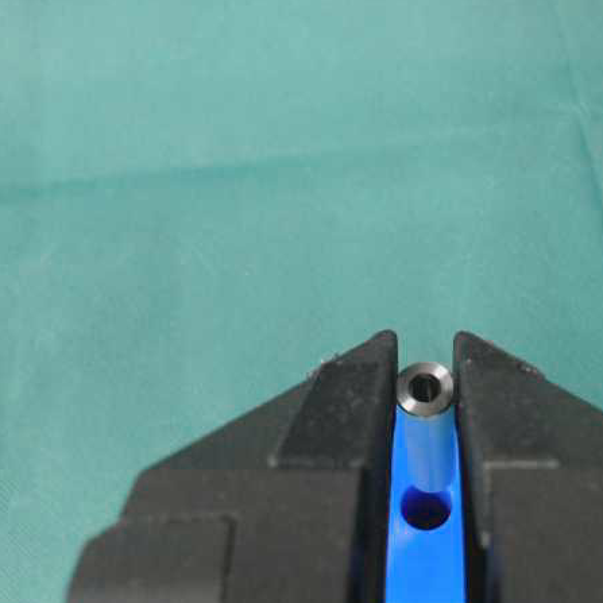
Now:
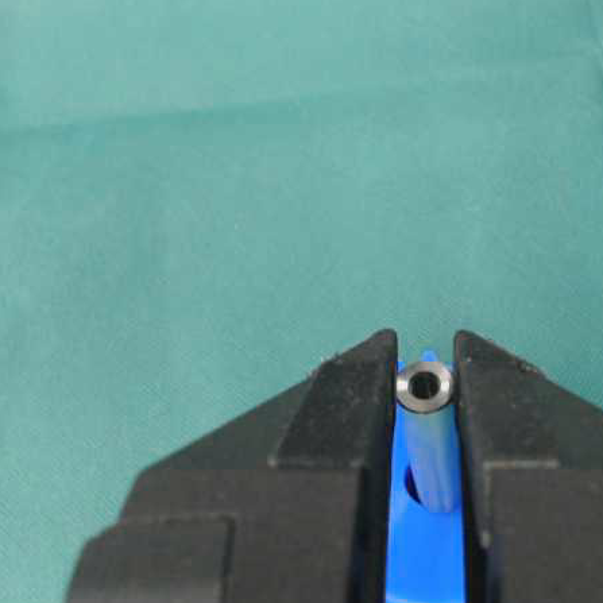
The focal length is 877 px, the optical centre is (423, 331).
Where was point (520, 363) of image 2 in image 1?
on the gripper
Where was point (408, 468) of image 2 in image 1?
[406, 491]
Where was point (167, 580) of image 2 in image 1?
on the gripper
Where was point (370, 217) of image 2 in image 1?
[369, 265]
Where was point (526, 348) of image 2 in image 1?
hidden
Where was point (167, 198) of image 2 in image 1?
[182, 248]
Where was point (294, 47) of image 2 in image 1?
[299, 108]
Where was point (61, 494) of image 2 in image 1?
[85, 521]
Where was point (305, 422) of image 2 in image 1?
on the gripper
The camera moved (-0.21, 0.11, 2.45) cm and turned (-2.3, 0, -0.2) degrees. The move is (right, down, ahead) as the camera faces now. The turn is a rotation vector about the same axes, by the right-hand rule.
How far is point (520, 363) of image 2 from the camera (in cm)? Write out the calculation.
Match in image 1: it moves with the camera, so can't triangulate
Depth ≈ 13.3 cm
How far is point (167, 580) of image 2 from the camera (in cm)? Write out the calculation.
Match in image 1: it moves with the camera, so can't triangulate
Depth ≈ 7.9 cm
